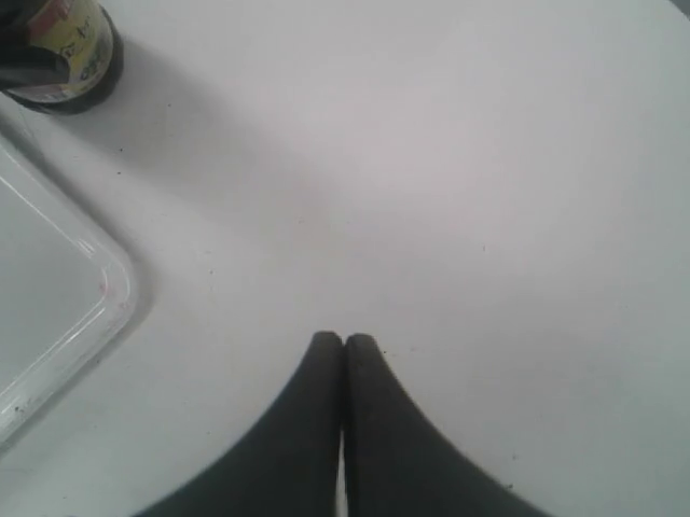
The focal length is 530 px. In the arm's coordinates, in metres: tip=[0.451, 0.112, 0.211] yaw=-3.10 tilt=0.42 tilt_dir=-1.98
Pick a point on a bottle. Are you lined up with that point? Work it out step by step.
Bottle: pixel (60, 45)
Spot straight below the gripper: (270, 293)
Gap right in the picture ≈ -0.089 m
Gap up in the picture ≈ 0.103 m
Picture right, in the arm's axes = (cos(yaw), sin(yaw)) = (cos(-3.10), sin(-3.10)) = (-0.999, -0.042)
Picture up, in the arm's axes = (-sin(yaw), cos(yaw)) = (0.042, -0.999)
Move = gap right * picture right + gap up * picture up = -0.089 * (-0.999, -0.042) + 0.103 * (0.042, -0.999) = (0.093, -0.099) m
New position = tip + move = (0.451, 0.112) + (0.093, -0.099) = (0.544, 0.013) m
Distance to move = sqrt(0.093^2 + (-0.099)^2) = 0.136 m
Lined up (within 0.02 m)? 0.136 >= 0.02, so no
